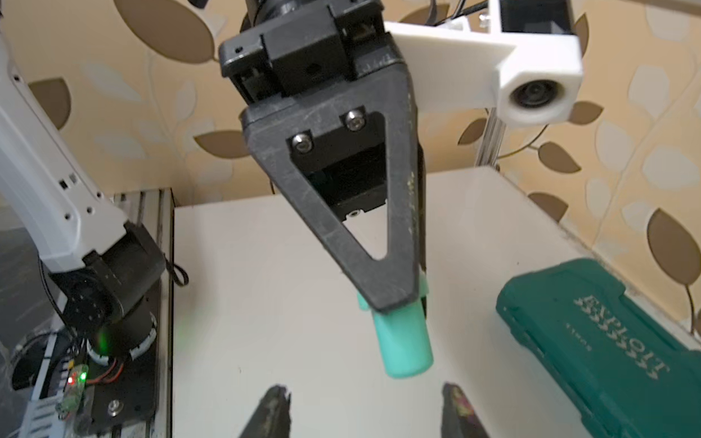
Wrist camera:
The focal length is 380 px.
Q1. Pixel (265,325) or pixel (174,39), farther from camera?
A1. pixel (174,39)

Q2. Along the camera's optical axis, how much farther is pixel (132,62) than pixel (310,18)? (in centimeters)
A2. 46.9 centimetres

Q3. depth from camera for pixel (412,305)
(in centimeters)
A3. 13.1 centimetres

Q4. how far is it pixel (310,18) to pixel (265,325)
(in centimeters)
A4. 43.3 centimetres

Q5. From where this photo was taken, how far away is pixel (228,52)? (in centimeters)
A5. 14.8 centimetres

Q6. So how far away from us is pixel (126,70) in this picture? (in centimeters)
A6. 61.7 centimetres

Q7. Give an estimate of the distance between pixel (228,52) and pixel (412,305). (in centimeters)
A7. 11.5 centimetres

